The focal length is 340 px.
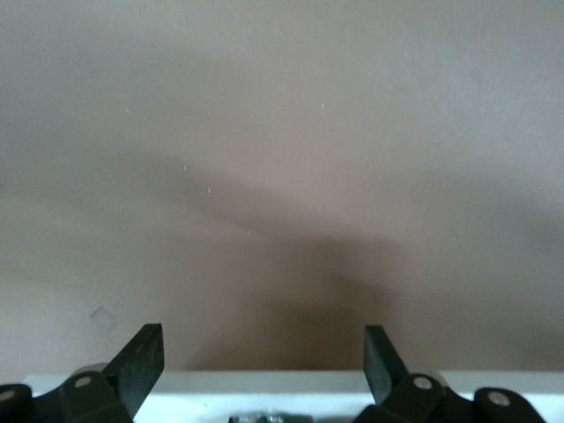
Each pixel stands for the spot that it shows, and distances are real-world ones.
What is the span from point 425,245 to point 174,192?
0.689 feet

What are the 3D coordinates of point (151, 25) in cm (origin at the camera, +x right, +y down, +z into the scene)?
(-9.3, -13.1, 23.5)

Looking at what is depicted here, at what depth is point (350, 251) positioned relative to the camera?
11.32 inches

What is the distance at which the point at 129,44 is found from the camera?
240 mm

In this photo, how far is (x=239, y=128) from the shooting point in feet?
0.841

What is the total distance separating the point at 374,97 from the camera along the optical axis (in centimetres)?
24.3

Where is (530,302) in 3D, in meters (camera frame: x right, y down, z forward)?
(0.215, 0.076, 0.295)

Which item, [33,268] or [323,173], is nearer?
[323,173]

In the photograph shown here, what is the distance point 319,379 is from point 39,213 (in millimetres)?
268

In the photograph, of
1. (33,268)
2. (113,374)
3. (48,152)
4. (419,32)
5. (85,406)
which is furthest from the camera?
(33,268)

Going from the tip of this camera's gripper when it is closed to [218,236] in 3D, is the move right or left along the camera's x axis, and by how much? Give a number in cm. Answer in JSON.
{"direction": "left", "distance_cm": 4.6}

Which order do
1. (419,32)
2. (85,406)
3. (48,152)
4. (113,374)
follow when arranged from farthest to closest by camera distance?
(48,152)
(419,32)
(113,374)
(85,406)

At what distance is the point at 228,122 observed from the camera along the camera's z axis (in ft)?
0.837

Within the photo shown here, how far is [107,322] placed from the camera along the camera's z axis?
0.330 meters

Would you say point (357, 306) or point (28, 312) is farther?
point (28, 312)

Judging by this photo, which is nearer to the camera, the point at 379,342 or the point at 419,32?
the point at 379,342

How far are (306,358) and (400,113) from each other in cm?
23.8

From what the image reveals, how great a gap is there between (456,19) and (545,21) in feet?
0.184

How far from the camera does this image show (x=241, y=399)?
189mm

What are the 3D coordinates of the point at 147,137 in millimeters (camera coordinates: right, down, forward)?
(-106, -60, 263)

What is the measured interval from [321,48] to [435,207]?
148mm

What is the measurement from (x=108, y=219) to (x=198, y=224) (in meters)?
0.078

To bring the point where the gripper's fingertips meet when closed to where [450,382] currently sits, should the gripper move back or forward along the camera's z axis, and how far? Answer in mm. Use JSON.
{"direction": "forward", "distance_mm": 54}

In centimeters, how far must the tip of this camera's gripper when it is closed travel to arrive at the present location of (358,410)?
8.0

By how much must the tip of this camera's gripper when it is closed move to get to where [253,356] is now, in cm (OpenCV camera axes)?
(-2.1, 7.7, 17.1)

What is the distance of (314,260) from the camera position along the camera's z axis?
29.2 centimetres

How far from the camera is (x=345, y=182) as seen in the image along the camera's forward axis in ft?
0.875
